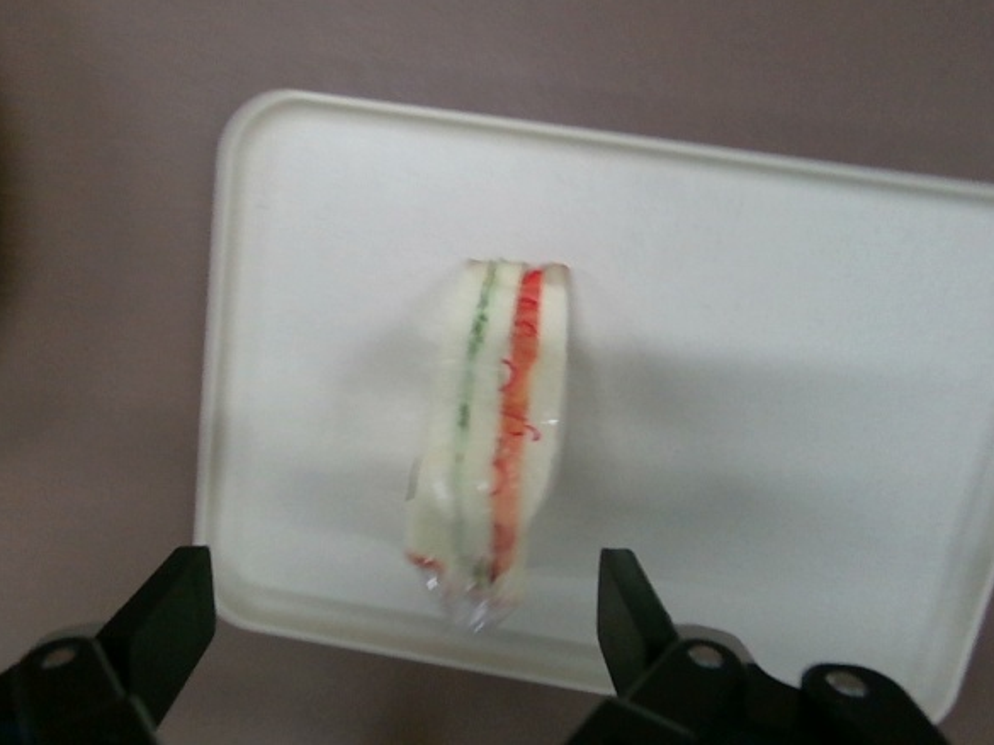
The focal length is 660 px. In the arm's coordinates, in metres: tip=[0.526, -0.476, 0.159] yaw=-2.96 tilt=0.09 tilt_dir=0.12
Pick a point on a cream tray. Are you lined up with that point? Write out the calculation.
Cream tray: at (745, 320)
Going straight down, the gripper lands at: (450, 438)
Offset right in the image ≈ 0.129 m
Offset up in the image ≈ 0.040 m
Image right, in the arm's axes = (cos(yaw), sin(yaw)) = (cos(-2.96), sin(-2.96)) = (-0.984, -0.181)
Image up, in the arm's axes = (-sin(yaw), cos(yaw)) = (0.181, -0.984)
Move = offset right · image right + offset up · image up = 0.129 · (-0.984, -0.181) + 0.040 · (0.181, -0.984) = (-0.120, -0.063) m
New position = tip + move = (0.526, -0.476) + (-0.120, -0.063) = (0.406, -0.539) m
Distance to move = √((-0.120)² + (-0.063)²) = 0.136 m
Lined up (within 0.02 m)? 0.136 ≥ 0.02, so no
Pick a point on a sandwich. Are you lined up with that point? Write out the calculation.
Sandwich: at (491, 437)
Going straight down, the gripper lands at: (450, 438)
Offset right in the image ≈ 0.016 m
Offset up in the image ≈ 0.001 m
Image right, in the arm's axes = (cos(yaw), sin(yaw)) = (cos(-2.96), sin(-2.96)) = (-0.984, -0.181)
Image up, in the arm's axes = (-sin(yaw), cos(yaw)) = (0.181, -0.984)
Move = offset right · image right + offset up · image up = 0.016 · (-0.984, -0.181) + 0.001 · (0.181, -0.984) = (-0.016, -0.004) m
New position = tip + move = (0.526, -0.476) + (-0.016, -0.004) = (0.510, -0.480) m
Distance to move = √((-0.016)² + (-0.004)²) = 0.016 m
Lined up (within 0.02 m)? 0.016 < 0.02, so yes
